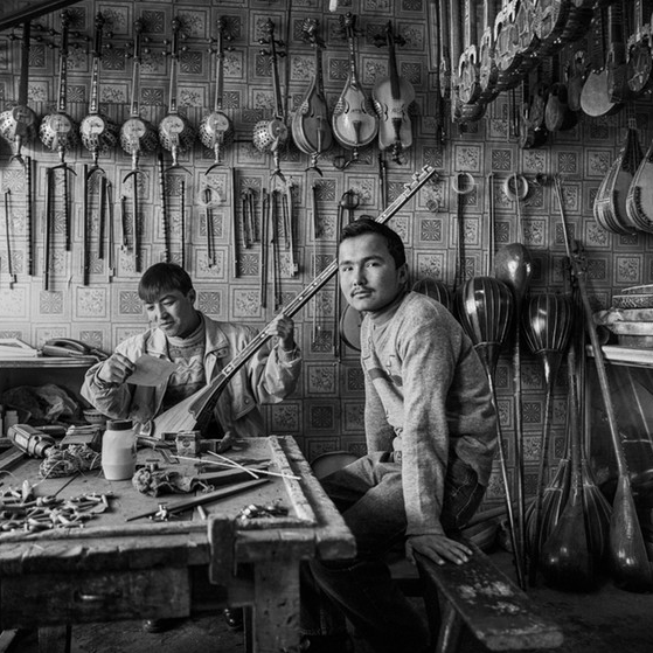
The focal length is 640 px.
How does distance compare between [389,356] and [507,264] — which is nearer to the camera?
[389,356]

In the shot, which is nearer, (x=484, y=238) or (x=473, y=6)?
(x=473, y=6)

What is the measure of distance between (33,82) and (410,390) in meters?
3.19

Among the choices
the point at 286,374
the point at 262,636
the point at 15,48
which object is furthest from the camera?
the point at 15,48

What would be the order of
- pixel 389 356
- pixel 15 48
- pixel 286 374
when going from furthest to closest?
pixel 15 48 > pixel 286 374 > pixel 389 356

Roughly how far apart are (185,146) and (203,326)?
1.20 m

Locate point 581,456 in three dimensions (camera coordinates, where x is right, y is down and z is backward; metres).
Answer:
(1.45, 0.74, -3.65)

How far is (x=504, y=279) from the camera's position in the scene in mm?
3981

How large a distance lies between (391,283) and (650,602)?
219cm

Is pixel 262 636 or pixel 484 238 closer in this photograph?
pixel 262 636

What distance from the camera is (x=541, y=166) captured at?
426 centimetres

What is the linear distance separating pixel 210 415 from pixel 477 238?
215 centimetres

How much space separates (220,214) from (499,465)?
2.38 metres

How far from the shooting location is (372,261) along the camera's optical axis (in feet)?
7.86

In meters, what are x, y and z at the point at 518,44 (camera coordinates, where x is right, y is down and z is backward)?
(0.89, -1.30, -2.98)

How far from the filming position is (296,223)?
406cm

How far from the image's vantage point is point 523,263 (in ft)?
12.8

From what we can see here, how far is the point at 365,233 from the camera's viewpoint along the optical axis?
241 centimetres

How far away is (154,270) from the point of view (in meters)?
3.23

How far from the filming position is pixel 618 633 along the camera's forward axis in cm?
285

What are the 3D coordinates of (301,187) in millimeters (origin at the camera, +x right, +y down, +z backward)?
(-154, -877, -4066)

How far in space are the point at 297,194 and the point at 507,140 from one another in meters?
1.45

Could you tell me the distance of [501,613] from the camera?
5.22ft
